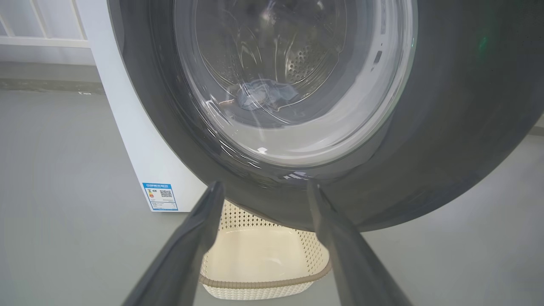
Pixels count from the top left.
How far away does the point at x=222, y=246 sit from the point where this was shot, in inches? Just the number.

21

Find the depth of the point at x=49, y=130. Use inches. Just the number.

30

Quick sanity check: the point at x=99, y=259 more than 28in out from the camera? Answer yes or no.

No

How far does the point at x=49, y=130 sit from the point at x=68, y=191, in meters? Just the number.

0.37

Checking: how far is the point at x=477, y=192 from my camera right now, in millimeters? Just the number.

786

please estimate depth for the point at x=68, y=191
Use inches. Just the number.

23

